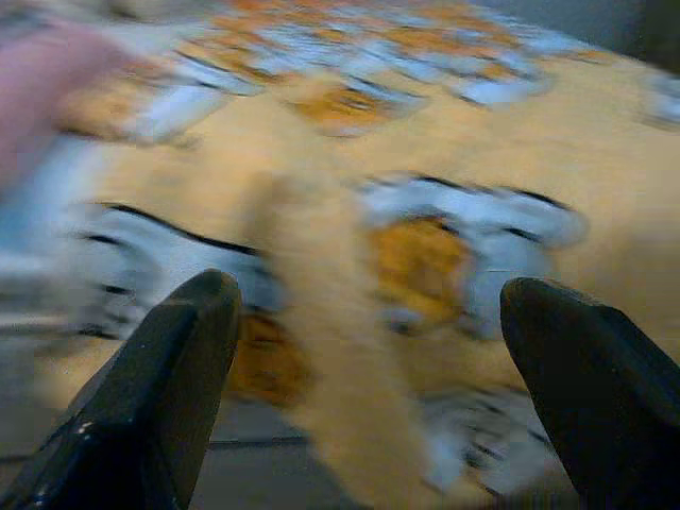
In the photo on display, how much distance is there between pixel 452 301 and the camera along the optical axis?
0.387m

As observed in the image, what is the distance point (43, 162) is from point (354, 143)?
0.314 meters

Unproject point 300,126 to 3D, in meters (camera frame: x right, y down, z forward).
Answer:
(-0.038, -0.125, 0.427)

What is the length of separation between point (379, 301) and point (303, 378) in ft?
0.325

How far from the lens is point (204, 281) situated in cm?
9.2

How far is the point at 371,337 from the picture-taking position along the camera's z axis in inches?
13.58

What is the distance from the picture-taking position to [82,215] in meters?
0.373

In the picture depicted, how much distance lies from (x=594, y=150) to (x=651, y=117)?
0.425ft

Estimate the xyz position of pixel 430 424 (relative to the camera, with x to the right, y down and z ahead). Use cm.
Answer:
(10.1, 18.7, 46.1)

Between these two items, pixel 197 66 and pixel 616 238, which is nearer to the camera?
pixel 616 238

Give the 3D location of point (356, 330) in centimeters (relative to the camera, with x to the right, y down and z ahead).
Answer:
(1.5, 6.3, 34.0)

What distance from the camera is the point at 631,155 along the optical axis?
0.433m

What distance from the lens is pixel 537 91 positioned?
0.564 meters

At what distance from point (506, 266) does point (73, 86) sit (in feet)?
1.704

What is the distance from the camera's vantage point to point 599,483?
71 mm

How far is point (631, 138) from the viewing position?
1.505 ft

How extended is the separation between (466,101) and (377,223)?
0.267 m

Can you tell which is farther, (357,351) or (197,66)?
(197,66)

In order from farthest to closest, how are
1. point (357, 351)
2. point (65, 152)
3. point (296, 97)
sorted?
point (296, 97) > point (65, 152) > point (357, 351)

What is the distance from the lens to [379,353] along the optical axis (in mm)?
354

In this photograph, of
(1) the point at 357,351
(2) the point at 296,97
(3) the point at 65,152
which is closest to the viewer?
(1) the point at 357,351

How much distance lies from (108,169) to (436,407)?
402 mm

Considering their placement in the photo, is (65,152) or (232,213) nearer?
(232,213)
